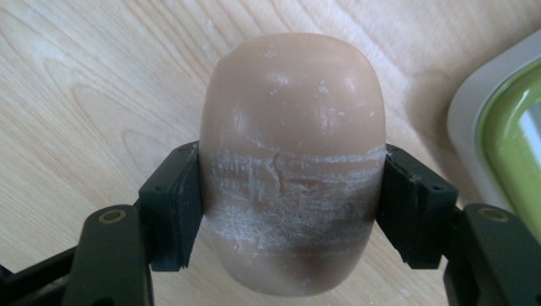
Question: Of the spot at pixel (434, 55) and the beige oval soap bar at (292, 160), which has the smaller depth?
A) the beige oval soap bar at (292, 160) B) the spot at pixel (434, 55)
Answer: A

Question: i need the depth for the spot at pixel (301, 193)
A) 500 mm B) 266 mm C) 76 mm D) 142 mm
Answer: C

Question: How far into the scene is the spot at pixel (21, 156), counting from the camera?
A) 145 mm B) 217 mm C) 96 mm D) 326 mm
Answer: A

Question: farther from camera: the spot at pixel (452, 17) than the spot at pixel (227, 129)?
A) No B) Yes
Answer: B

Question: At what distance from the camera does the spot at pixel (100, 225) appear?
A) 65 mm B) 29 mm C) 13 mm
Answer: A

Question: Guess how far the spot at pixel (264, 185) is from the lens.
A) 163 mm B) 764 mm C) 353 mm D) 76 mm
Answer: D

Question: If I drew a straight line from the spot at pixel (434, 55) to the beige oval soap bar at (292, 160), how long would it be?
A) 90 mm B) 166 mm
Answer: A

